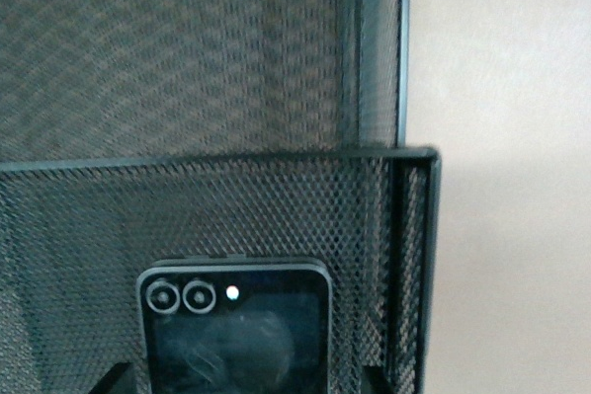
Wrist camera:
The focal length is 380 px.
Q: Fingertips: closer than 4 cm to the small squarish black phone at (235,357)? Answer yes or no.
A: yes
